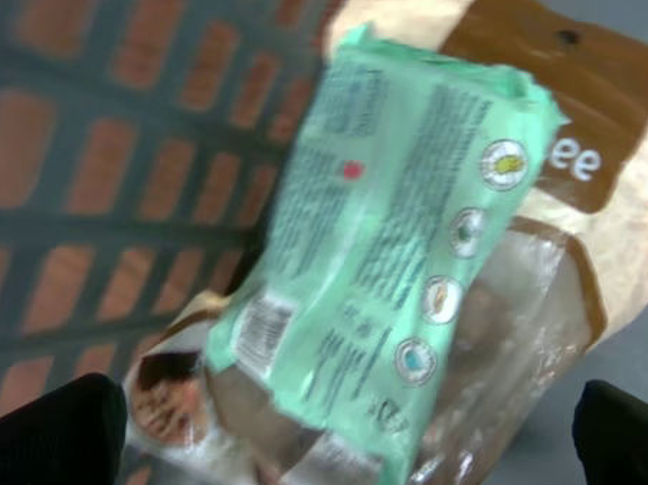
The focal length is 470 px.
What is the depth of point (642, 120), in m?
0.144
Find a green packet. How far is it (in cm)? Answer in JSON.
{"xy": [432, 125], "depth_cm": 12.5}
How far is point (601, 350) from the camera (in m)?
0.164
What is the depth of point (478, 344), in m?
0.143
